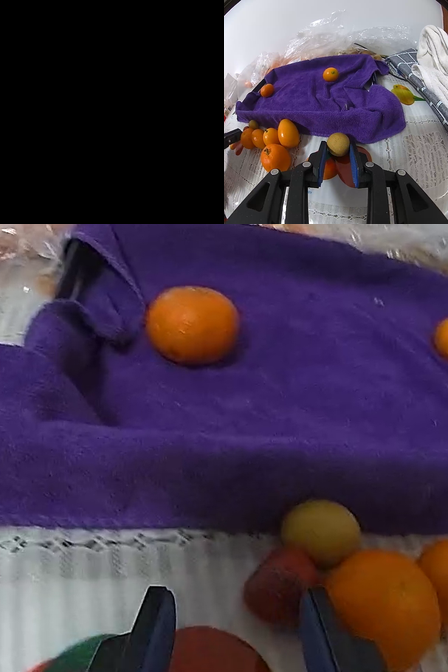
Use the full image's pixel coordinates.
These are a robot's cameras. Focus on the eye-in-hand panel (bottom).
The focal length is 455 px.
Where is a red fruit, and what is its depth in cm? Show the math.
Location: (281, 585)
Edges: (261, 620), (300, 551)
Size in the image = √((300 - 261)² + (620 - 551)²) = 79 px
True size ≈ 2.4 cm
Depth = focal length · true size / size in the image = 455 · 2.4 / 79 = 13.8 cm
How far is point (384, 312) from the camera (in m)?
0.291
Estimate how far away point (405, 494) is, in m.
0.155
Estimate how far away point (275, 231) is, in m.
0.267
